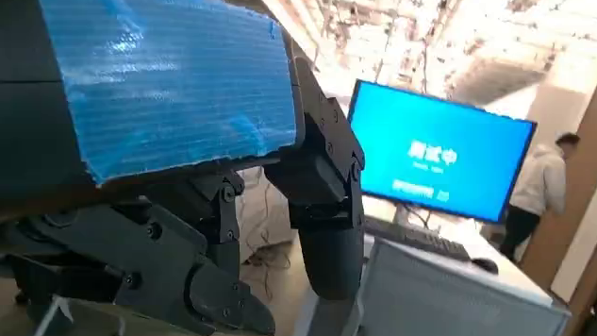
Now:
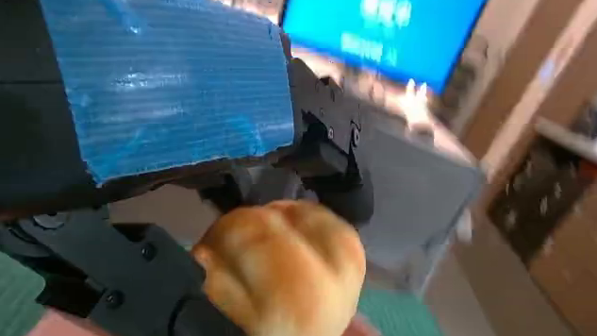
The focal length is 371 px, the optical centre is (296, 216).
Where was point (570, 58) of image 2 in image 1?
out of view
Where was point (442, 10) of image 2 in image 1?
[487, 153]
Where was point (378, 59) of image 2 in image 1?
[429, 200]
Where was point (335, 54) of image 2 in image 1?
[387, 196]
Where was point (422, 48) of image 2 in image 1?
[473, 186]
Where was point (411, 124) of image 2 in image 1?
[471, 257]
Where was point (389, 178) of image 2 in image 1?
[456, 319]
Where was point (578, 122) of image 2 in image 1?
out of view
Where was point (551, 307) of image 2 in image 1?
out of view
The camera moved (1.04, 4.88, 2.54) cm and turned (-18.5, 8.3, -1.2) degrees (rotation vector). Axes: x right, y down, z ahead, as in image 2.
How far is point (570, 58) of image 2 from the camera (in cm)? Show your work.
Match in image 1: out of view, so can't triangulate
Depth by eye: about 243.9 cm
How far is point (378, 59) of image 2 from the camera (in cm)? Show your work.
Match in image 1: (429, 200)
Lens distortion: small
With the camera's turn undone = (429, 200) rotated by (18.5, -8.3, 1.2) degrees = (379, 79)
Parallax in y = 79 - 59 = 20 px
Pixels from centre = 79 - 216 = -137 px
Depth = (focal length * move down - pixels from centre * move ahead) / parallax = (371 * 4.88 - (-137) * 2.54) / 20 = (1810.48 - (-347.98)) / 20 = 2158.46 / 20 = 107.9 cm
